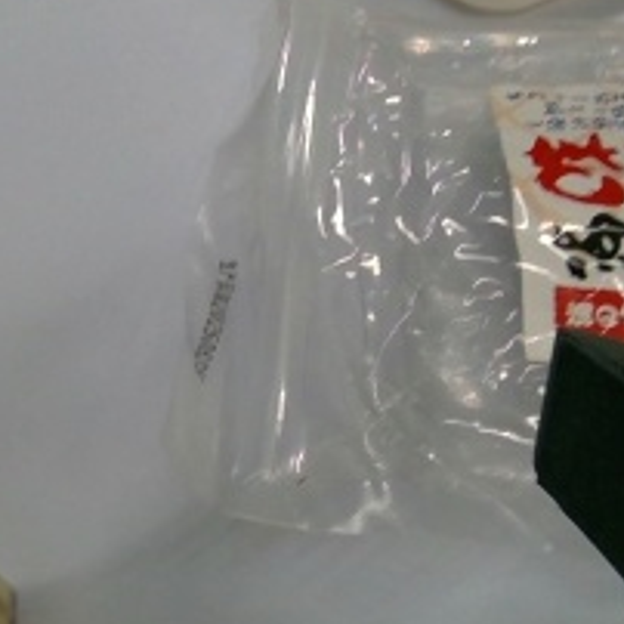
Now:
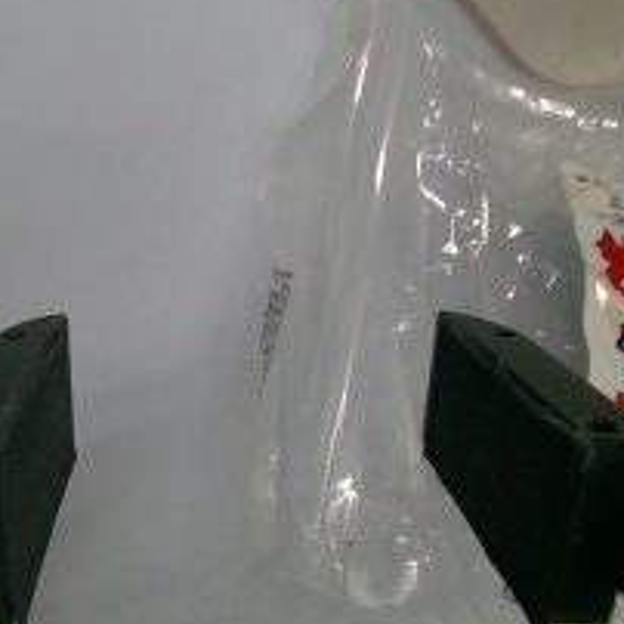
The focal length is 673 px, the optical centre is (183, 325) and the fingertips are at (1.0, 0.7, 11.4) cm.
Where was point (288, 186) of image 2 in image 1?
[229, 186]
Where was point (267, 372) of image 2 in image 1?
[214, 351]
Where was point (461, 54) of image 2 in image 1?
[390, 17]
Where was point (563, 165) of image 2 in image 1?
[495, 89]
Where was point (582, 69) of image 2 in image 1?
out of view
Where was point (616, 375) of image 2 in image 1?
[553, 271]
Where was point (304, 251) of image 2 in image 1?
[242, 240]
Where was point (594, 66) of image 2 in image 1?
out of view
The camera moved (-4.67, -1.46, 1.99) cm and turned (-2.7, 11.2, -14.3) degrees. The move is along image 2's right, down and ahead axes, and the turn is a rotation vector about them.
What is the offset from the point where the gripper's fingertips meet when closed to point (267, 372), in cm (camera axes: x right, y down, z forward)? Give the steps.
In image 1: (214, 351)
Lens distortion: small
With the camera's turn undone = (214, 351) rotated by (2.7, -11.2, 14.3) degrees = (80, 310)
Disparity in x = 80 − 267 = -187 px
Pixels from centre = 80 − 183 = -103 px
Depth = (focal length × move right − pixels from centre × move ahead) ÷ disparity = (673 × (-4.67) − (-103) × 1.99) ÷ (-187) = (-3142.91 − (-204.97)) ÷ (-187) = -2937.94 ÷ (-187) = 15.7 cm
Right of the camera = (x − centre x) × depth ÷ focal length = (267 − 183) × 15.7 ÷ 673 = 2.0 cm
Down from the camera = (y − centre y) × depth ÷ focal length = (372 − 325) × 15.7 ÷ 673 = 1.1 cm
Offset = (right, down, depth) − fingertips = (2.0, 1.1, 15.7) − (1.0, 0.7, 11.4) = (1.0, 0.4, 4.3) cm
Between the fingers? no
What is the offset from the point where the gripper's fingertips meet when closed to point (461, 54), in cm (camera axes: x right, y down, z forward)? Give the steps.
In image 1: (390, 17)
Lens distortion: small
With the camera's turn undone = (390, 17) rotated by (2.7, -11.2, 14.3) degrees = (327, 38)
Disparity in x = 327 − 461 = -134 px
Pixels from centre = 327 − 183 = 144 px
Depth = (focal length × move right − pixels from centre × move ahead) ÷ disparity = (673 × (-4.67) − 144 × 1.99) ÷ (-134) = (-3142.91 − 286.56) ÷ (-134) = -3429.47 ÷ (-134) = 25.6 cm
Right of the camera ≈ 10.7 cm
Down from the camera ≈ -10.4 cm
Offset = (right, down, depth) − fingertips = (10.7, -10.4, 25.6) − (1.0, 0.7, 11.4) = (9.7, -11.1, 14.2) cm
Between the fingers? no
